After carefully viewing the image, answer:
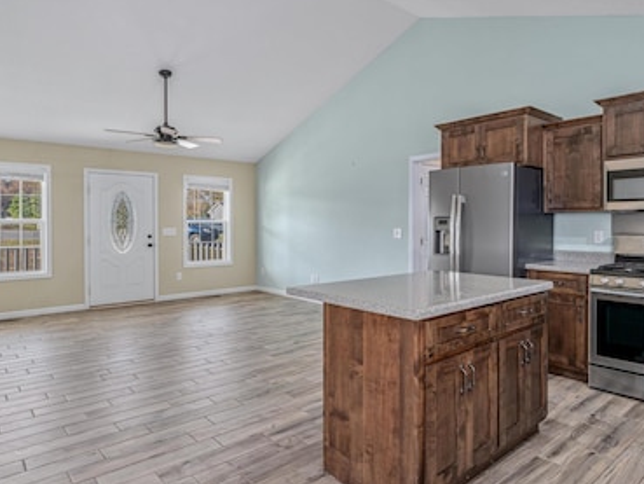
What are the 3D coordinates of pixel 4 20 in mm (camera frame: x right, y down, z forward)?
(-2724, -1940, 4487)

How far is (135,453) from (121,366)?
1.84 meters

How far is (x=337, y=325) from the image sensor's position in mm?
2386

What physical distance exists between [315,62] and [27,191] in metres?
4.31

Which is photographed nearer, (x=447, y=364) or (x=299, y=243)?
(x=447, y=364)

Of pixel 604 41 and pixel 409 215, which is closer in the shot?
pixel 604 41

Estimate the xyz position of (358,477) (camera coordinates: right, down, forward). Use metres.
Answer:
(0.19, 1.10, 2.32)

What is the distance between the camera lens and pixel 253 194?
29.1 ft

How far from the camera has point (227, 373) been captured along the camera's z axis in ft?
13.9

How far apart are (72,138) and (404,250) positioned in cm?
477

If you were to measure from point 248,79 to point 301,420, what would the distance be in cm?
423

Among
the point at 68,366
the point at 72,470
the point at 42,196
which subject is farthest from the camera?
the point at 42,196

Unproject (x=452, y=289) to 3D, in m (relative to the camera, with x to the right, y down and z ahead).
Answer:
(0.69, 0.24, 2.45)

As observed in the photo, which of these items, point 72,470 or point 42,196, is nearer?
point 72,470

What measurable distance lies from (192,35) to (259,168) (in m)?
3.92

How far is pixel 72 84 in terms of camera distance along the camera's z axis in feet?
18.4

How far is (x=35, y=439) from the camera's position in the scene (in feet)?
10.3

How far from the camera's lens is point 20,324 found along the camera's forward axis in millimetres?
6561

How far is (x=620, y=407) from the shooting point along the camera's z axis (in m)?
3.14

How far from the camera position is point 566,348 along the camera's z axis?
368 cm

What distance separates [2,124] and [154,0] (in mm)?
3204

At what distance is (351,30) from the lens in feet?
17.7

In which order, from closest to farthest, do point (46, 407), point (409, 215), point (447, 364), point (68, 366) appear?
point (447, 364), point (46, 407), point (68, 366), point (409, 215)
